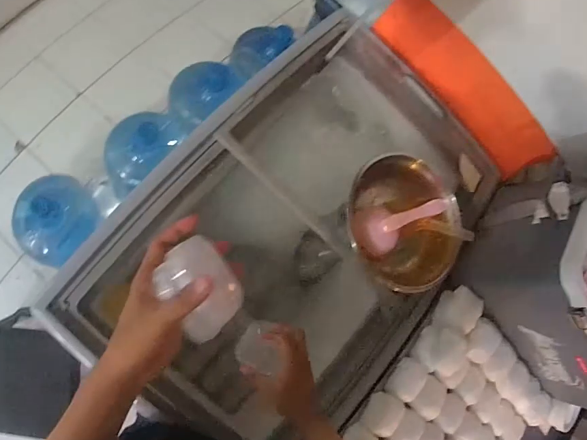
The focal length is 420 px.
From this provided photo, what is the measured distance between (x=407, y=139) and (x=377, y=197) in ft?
0.968

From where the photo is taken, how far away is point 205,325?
1.158ft

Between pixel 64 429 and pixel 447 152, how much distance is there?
0.931 meters

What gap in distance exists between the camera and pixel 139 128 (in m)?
1.069

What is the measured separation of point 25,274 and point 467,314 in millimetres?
1350

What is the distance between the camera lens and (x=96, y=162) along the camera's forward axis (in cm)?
142.2

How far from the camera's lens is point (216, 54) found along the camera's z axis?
1.696m

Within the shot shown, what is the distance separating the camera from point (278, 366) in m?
0.606

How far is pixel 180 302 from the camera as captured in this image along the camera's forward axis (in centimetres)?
32.4

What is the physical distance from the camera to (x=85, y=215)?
1.229 m

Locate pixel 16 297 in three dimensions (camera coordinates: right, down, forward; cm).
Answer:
(-95.5, 25.2, 120.0)

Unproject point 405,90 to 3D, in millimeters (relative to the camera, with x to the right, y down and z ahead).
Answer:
(267, -305, 927)

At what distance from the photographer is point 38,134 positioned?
1371 mm

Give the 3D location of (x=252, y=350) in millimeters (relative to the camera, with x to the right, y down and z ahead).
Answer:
(-63, 206, 638)

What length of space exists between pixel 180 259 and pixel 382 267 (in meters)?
0.532

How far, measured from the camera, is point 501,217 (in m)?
0.797

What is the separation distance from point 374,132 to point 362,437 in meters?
0.709
